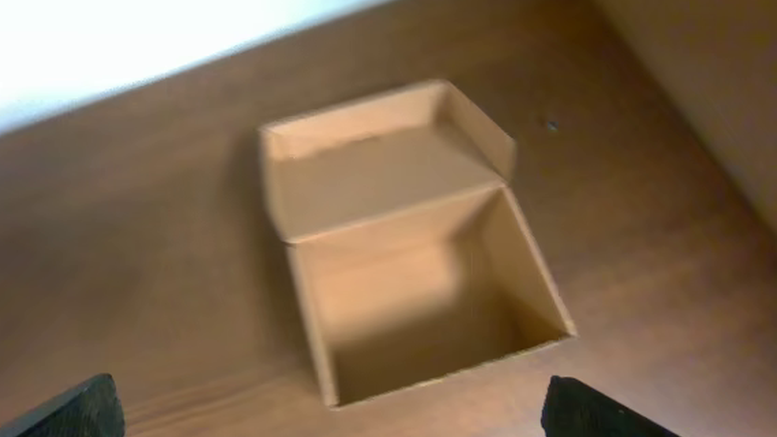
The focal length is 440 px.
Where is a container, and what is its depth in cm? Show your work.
Pixel: (422, 286)
Edges: (371, 97), (452, 372)
Apparent size = sqrt((452 - 371)^2 + (372 - 97)^2) = 287 px
Real size ≈ 27.8 cm
Depth = focal length * real size / apparent size = 440 * 27.8 / 287 = 42.6 cm
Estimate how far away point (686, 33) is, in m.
0.455
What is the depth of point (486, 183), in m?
0.375
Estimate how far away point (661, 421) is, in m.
0.390
